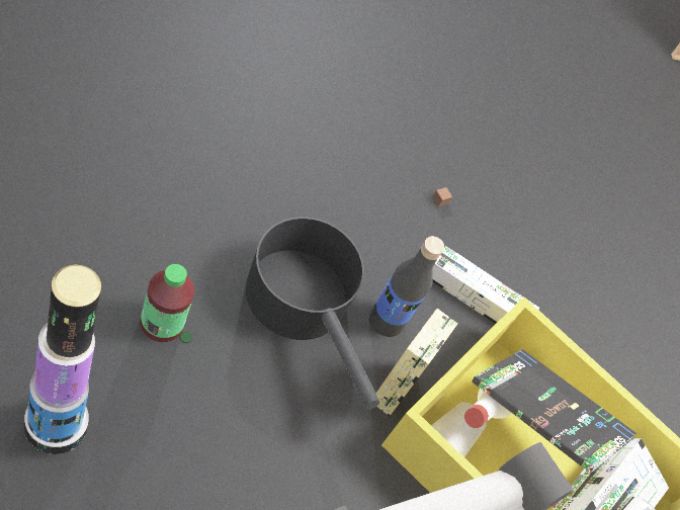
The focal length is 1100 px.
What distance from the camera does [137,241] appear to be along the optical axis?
172.6 centimetres

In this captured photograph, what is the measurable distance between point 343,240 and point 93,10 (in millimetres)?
642

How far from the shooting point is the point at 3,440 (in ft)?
4.935

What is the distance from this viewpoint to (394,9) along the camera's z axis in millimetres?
2159

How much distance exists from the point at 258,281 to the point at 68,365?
16.24 inches

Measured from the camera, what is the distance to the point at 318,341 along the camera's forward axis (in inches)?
67.64

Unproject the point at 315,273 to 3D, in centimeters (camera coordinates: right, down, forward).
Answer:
(-4.0, 3.0, 177.8)

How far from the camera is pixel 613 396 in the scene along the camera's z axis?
5.529 feet

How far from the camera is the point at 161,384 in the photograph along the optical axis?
161.0cm

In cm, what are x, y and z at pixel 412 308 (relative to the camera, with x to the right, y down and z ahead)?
(11.1, 8.1, 168.3)

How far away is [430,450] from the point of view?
5.142 ft

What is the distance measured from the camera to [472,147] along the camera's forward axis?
6.633ft

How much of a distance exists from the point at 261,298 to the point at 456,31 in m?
0.800

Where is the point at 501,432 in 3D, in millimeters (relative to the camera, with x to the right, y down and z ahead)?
(253, 278, 1716)

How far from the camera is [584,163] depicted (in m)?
2.077

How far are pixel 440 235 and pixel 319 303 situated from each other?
275 millimetres

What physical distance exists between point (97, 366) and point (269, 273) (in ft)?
1.037

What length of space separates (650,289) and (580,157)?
0.968 ft
